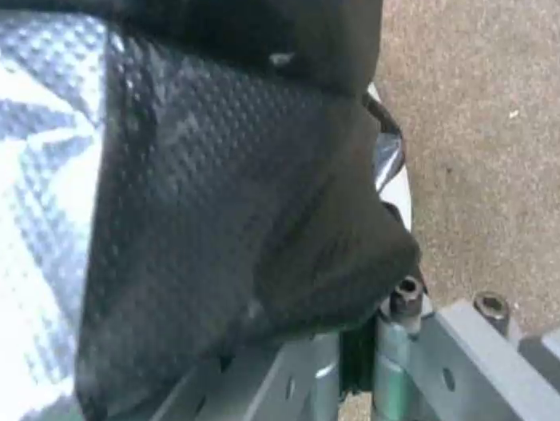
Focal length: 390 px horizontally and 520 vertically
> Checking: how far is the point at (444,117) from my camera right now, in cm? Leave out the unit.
31.1
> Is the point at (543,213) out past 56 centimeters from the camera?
No.
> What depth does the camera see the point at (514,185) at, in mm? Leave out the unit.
282
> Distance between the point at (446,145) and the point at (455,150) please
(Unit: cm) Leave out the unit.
0.8
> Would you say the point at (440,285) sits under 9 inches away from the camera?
No.
